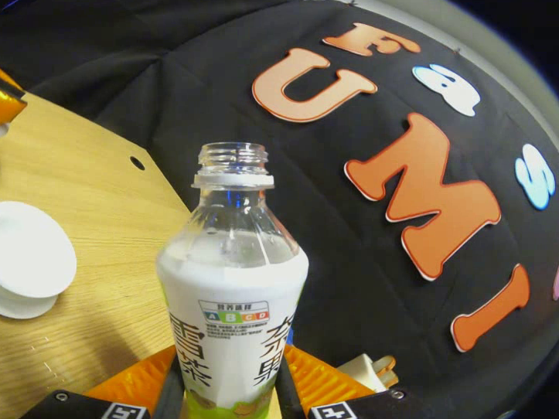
How far is point (203, 103) from where the picture was taken, in m? Round it. Return JSON. Answer: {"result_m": 0.62}
Which has the lower depth value, point (118, 277) or point (161, 158)? Return JSON. Answer: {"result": "point (118, 277)"}
What's the range from the camera to point (79, 307), in m? Round it. Return JSON. Answer: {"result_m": 0.17}
I'm trying to figure out if point (236, 254) or point (184, 161) is closer to the camera. Which? Return JSON. Answer: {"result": "point (236, 254)"}
